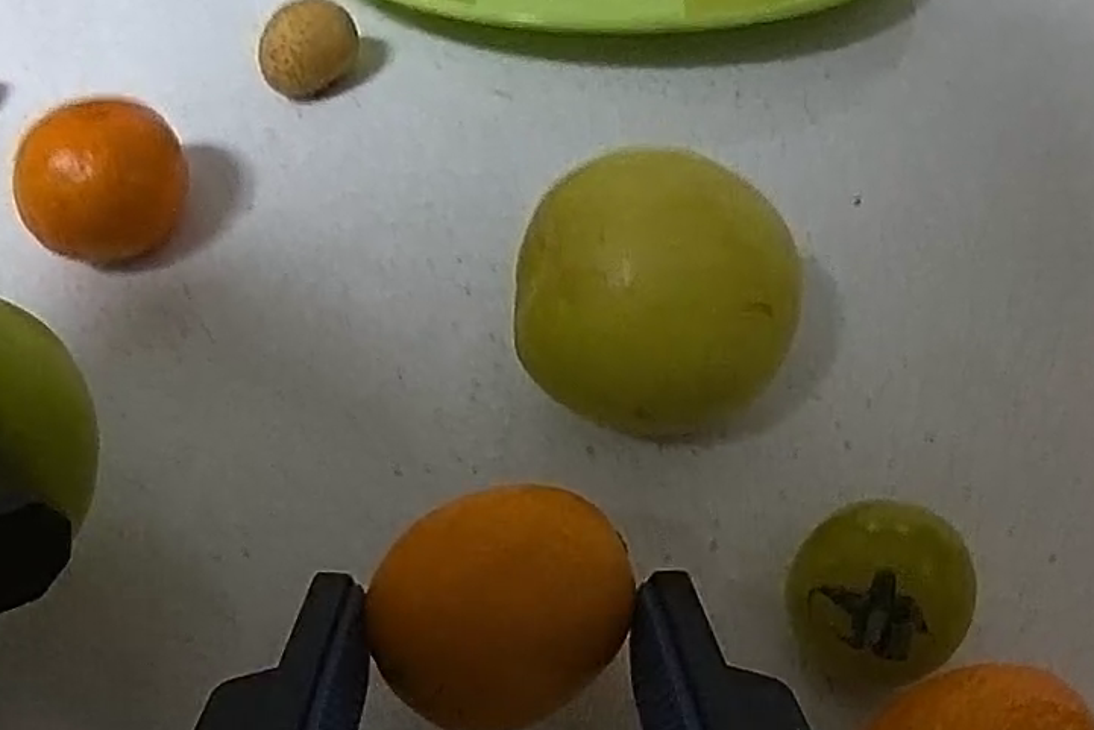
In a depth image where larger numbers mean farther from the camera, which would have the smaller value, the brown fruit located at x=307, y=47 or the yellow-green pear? the yellow-green pear
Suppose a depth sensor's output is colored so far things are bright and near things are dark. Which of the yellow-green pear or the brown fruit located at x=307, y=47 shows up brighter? the brown fruit
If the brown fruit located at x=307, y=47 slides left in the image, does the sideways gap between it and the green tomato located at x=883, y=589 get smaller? no
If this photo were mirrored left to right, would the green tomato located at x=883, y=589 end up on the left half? yes
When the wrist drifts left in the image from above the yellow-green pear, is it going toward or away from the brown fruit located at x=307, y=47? toward
